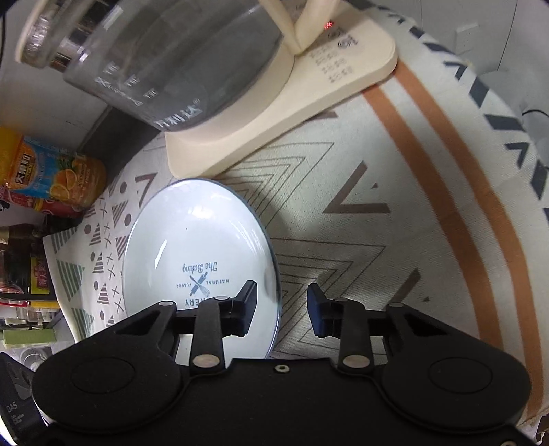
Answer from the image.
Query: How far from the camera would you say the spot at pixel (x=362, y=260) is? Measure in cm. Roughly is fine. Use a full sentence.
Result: The depth of the spot at pixel (x=362, y=260) is 16 cm.
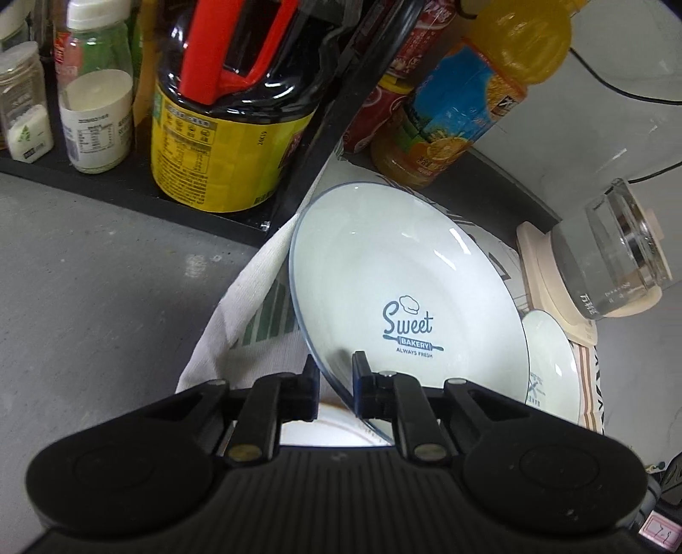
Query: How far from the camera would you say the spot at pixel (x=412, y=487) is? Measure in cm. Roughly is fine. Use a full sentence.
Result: The depth of the spot at pixel (x=412, y=487) is 5 cm.
